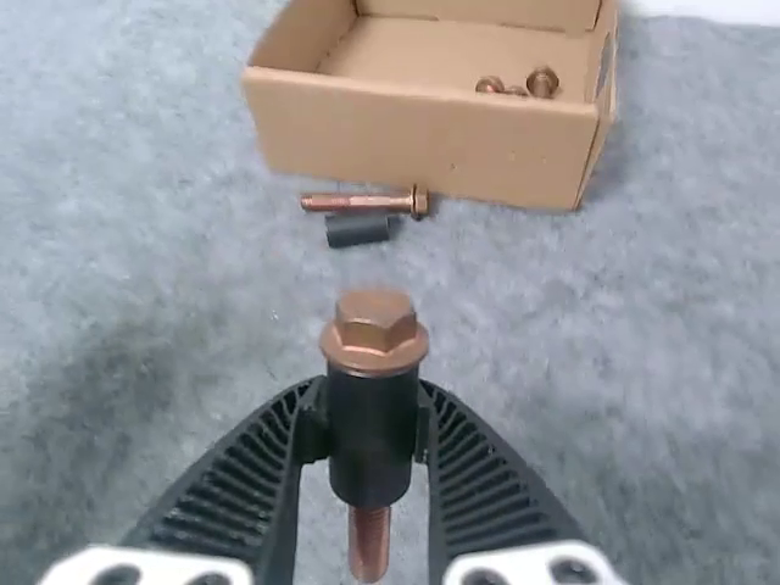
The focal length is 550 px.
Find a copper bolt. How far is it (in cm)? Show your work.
Position in the image: (412, 204)
Endpoints: (300, 202), (428, 202)
Apparent span = 428 − 300 = 128 px
Real span ≈ 7.4 cm
Depth = focal length × real span / apparent span = 550 × 7.4 / 128 = 31.8 cm
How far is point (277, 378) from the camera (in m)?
0.262
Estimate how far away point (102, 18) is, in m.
0.457
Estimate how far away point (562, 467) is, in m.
0.232
